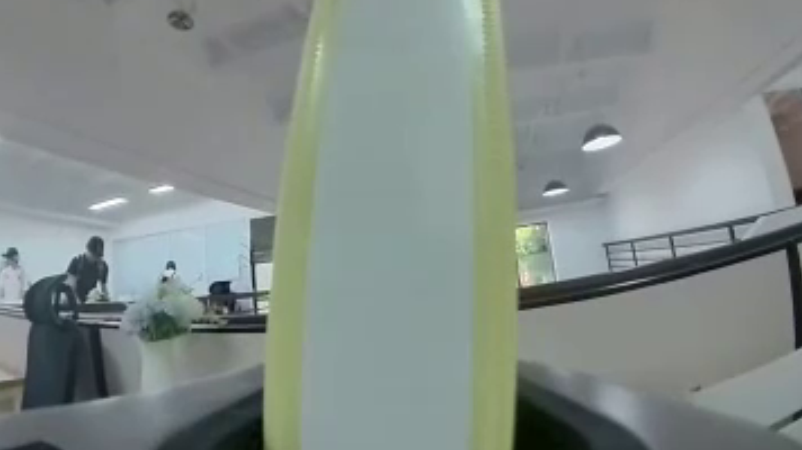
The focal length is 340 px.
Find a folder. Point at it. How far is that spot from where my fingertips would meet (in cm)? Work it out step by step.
Where the fingertips would meet: pixel (391, 349), depth ≈ 10.7 cm
Folder: pixel (379, 300), depth ≈ 5.7 cm
Forward = object depth - fingertip depth = 5.7 - 10.7 = -5.0 cm
Right of the fingertips ≈ 0.1 cm
Down from the fingertips ≈ -3.4 cm
Distance = sqrt(forward^2 + right^2 + down^2) = sqrt((-5.0)^2 + 0.1^2 + (-3.4)^2) = 6.0 cm
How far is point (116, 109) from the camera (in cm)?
250.2
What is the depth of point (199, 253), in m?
5.247
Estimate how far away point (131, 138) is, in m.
2.700
